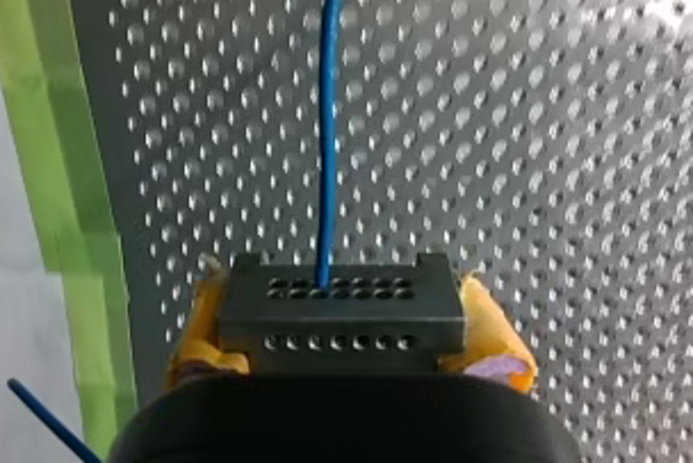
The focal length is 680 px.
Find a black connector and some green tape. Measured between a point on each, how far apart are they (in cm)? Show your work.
Black connector: at (340, 295), depth: about 11.9 cm
Green tape: at (39, 122), depth: about 40.7 cm
Offset in the image plane: about 18.5 cm
Depth offset = 40.7 - 11.9 = 28.8 cm
Distance = sqrt(offset in the image plane^2 + depth offset^2) = sqrt(18.5^2 + 28.8^2) = 34.2 cm
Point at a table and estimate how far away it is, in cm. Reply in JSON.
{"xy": [582, 144], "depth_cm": 38.4}
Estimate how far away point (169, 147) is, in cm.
40.4
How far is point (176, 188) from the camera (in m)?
0.412
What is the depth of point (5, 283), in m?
0.443
